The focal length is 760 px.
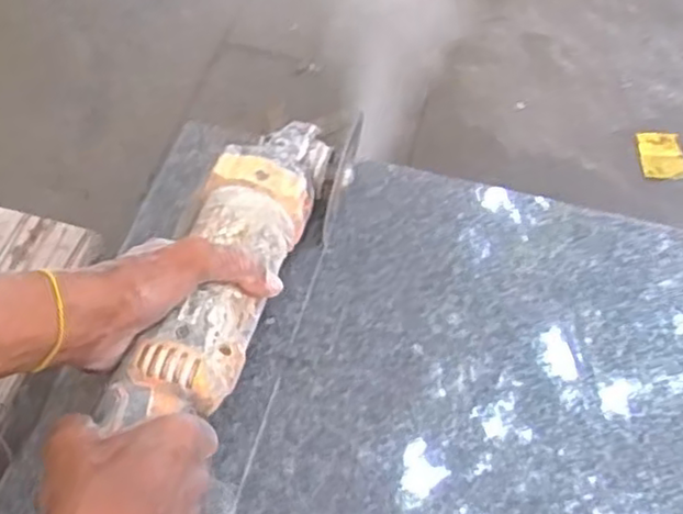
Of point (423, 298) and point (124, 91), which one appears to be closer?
point (423, 298)

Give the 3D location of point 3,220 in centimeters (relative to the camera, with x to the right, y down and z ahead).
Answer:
(-27.3, -3.0, 61.3)

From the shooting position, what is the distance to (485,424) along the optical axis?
507 millimetres

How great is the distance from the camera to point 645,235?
58.3 centimetres

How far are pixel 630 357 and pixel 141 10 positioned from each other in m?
0.719

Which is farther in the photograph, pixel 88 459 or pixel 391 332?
pixel 391 332

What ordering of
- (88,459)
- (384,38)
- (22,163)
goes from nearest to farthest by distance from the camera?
(88,459) → (22,163) → (384,38)

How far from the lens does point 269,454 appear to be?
49.6 centimetres

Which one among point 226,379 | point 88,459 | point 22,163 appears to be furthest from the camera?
point 22,163

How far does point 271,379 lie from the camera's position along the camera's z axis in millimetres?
524

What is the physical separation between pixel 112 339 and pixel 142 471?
95mm

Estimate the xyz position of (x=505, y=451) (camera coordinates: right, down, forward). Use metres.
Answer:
(0.108, 0.128, 0.498)

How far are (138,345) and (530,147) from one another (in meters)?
0.545

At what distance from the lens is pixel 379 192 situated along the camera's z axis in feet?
1.992

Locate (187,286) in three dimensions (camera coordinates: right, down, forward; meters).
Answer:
(-0.090, 0.017, 0.443)

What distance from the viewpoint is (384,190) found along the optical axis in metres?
0.608

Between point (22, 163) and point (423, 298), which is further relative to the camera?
point (22, 163)

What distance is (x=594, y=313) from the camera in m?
0.549

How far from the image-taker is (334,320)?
54.7cm

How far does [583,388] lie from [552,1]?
1.985 feet

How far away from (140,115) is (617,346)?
571 mm

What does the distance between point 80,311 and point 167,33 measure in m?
0.624

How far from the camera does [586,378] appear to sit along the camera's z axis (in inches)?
20.63
